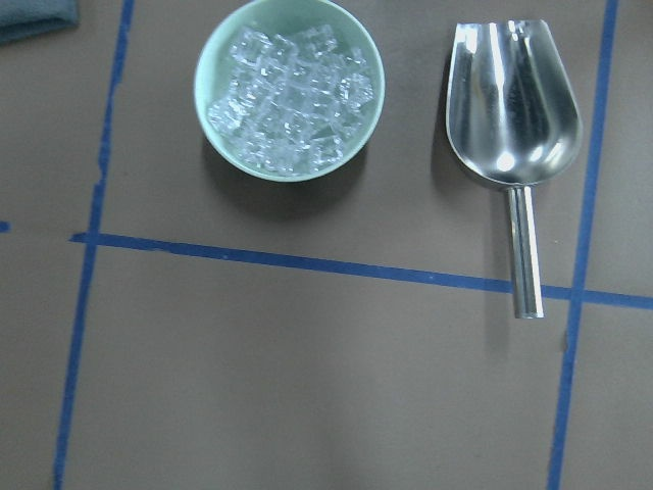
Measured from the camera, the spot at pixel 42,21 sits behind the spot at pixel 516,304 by 6.0 cm.
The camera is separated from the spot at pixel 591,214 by 38.7 cm.
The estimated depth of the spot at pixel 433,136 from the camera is 39.1 cm.
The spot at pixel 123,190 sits 39.5 cm from the camera.
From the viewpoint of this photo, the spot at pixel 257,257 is 39.2 cm away.
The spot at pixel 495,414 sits 38.5 cm from the camera.
